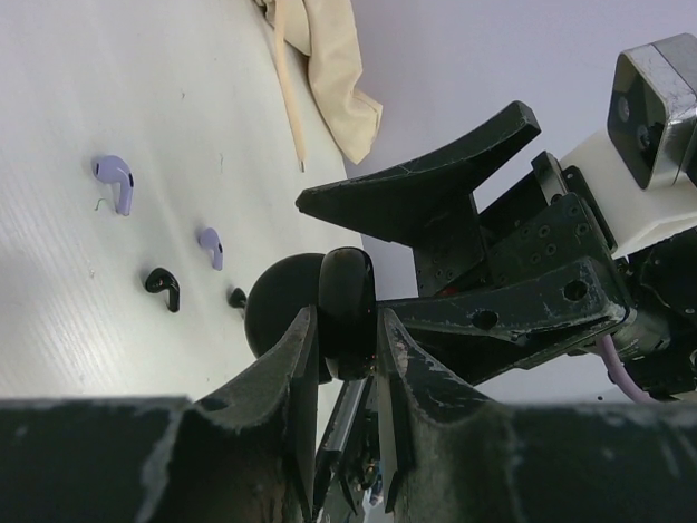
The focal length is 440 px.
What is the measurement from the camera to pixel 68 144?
0.718ft

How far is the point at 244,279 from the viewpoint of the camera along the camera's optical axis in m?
0.37

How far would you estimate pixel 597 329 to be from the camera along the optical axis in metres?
0.15

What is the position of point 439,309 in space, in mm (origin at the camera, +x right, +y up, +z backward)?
(35, -18, -167)

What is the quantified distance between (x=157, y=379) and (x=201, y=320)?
0.182ft

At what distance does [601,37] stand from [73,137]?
0.68 m

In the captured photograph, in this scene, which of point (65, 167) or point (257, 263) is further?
point (257, 263)

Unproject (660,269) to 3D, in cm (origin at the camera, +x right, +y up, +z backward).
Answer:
(14.9, -0.4, -20.3)

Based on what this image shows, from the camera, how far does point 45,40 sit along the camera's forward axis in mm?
214

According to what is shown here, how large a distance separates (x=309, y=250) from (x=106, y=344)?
0.30m

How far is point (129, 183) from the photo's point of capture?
238 millimetres

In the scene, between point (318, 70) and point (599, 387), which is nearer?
point (318, 70)

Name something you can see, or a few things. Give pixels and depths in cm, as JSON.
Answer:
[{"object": "black charging case", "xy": [346, 291], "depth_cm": 14.0}, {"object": "black earbuds", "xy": [163, 287], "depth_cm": 25.9}]

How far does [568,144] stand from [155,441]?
754mm

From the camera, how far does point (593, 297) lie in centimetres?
14.1

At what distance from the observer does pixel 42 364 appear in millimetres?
191

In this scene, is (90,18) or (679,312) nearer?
(679,312)

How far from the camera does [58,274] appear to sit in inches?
8.03
